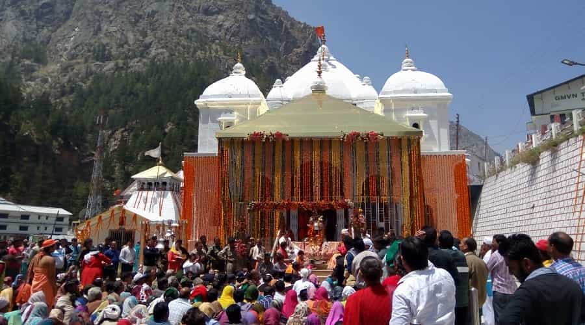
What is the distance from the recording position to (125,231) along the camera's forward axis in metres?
24.6

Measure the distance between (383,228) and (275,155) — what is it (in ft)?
15.0

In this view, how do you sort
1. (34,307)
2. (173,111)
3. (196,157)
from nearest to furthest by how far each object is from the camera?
(34,307) < (196,157) < (173,111)

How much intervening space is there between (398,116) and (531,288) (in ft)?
68.1

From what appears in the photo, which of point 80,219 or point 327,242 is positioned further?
point 80,219

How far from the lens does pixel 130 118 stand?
225 feet

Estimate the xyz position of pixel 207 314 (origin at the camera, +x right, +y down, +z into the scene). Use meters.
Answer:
(-1.04, 1.85, 6.33)

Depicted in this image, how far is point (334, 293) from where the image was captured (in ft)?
25.3

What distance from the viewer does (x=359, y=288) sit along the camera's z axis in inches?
254

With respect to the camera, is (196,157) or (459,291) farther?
(196,157)

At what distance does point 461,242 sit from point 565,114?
25378 millimetres

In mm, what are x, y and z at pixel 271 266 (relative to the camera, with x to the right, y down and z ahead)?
(-508, 2509, 12531)

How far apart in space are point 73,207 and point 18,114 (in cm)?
1091

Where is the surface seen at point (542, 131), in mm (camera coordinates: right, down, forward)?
(8318, -1028, 17344)

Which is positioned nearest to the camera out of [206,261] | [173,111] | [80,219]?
[206,261]

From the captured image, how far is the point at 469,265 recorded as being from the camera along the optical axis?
662 centimetres

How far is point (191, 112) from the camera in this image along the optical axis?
66.8 meters

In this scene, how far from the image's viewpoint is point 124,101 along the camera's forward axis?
73.3 m

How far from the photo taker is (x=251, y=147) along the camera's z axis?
18781mm

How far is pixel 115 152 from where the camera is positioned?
64812 mm

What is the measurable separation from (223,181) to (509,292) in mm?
13186

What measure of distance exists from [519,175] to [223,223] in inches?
408

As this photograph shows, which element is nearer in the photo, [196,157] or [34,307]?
[34,307]
